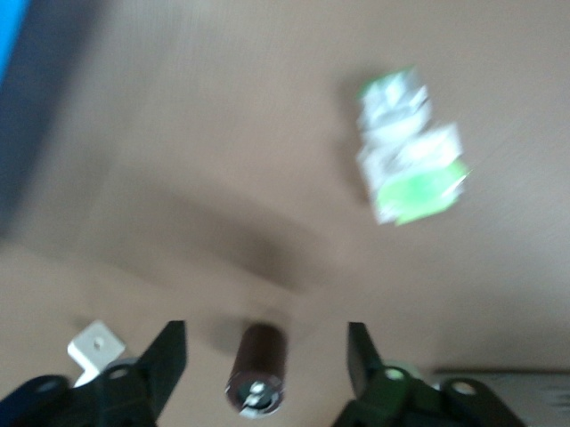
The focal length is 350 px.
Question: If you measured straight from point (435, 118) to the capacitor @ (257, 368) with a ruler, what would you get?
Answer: 15.3 centimeters.

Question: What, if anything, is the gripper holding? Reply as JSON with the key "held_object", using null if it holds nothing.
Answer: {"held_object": null}

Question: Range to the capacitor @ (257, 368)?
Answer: 17.6 centimeters.

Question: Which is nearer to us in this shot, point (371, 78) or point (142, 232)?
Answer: Point (371, 78).

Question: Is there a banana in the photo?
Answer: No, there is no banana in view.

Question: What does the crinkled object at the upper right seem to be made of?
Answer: Shiny plastic or foil wrapping

